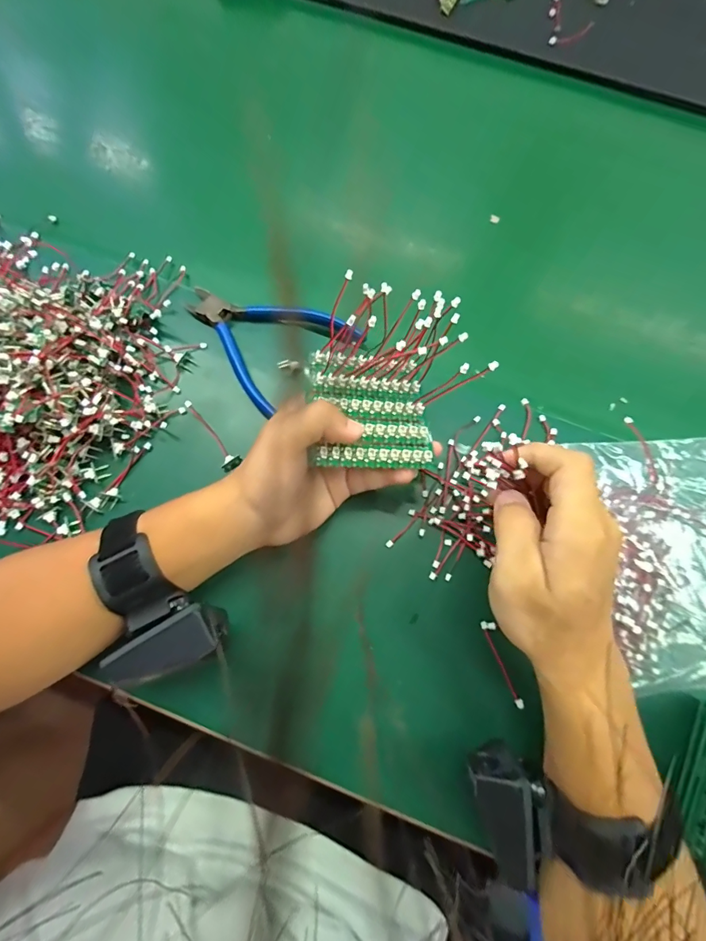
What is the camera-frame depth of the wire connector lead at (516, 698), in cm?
28.1
